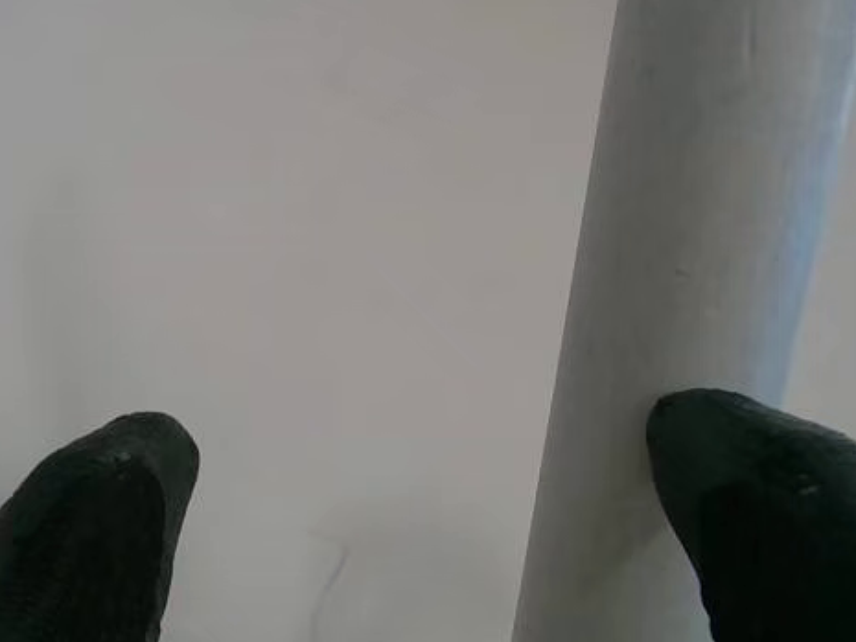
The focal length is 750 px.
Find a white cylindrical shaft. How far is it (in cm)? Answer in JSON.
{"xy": [744, 10], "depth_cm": 9.2}
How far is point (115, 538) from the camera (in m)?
0.07
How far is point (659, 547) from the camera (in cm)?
10.1
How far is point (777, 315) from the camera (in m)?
0.10
